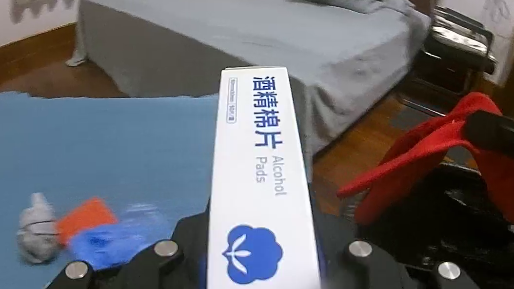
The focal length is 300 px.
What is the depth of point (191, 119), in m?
0.453
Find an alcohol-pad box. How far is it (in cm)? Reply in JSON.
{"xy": [261, 182], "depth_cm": 8.7}
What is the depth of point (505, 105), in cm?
152.8
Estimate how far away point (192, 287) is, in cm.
6.4
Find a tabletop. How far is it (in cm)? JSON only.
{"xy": [16, 152], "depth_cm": 33.1}
